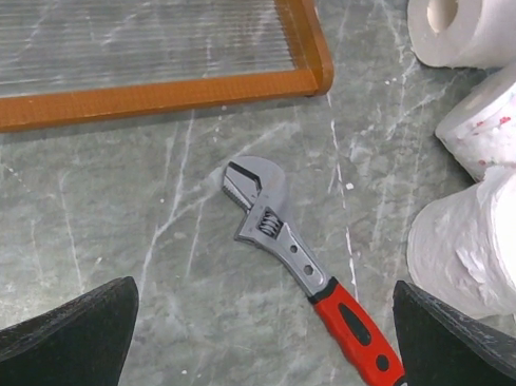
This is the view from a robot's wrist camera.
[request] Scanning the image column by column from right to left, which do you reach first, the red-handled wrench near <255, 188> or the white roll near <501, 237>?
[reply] the white roll
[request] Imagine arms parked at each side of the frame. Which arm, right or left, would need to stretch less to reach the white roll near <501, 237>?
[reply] right
